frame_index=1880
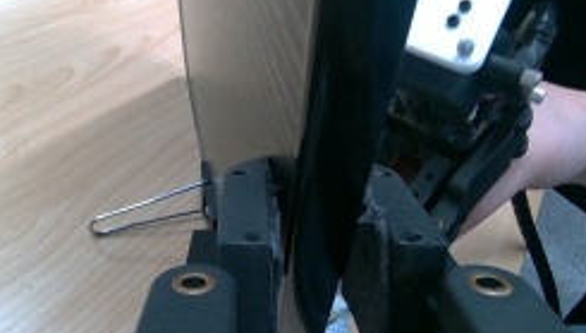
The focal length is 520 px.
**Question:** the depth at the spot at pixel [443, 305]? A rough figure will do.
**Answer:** Roughly 7 centimeters.

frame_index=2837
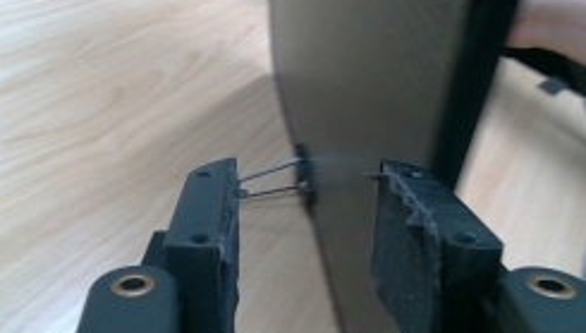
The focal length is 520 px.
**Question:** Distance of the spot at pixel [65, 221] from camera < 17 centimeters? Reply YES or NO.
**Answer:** NO

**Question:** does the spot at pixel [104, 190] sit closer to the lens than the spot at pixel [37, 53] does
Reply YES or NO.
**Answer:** YES

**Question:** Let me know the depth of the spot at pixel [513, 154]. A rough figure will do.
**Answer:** The spot at pixel [513, 154] sits about 49 centimeters away.

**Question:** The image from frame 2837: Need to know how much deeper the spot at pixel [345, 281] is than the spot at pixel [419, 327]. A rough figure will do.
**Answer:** Around 19 centimeters, I think.

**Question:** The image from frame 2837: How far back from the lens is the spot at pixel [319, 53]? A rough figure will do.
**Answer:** It's 28 centimeters away.

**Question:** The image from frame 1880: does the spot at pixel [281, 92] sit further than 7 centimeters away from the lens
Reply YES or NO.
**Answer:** YES

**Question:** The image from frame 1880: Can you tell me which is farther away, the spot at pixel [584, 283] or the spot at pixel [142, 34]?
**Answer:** The spot at pixel [584, 283] is deeper.

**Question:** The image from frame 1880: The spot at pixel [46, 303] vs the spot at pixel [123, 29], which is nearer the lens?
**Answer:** The closer one is the spot at pixel [46, 303].

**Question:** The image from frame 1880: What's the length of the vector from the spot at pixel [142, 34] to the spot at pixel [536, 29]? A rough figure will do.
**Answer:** They're about 32 centimeters apart.

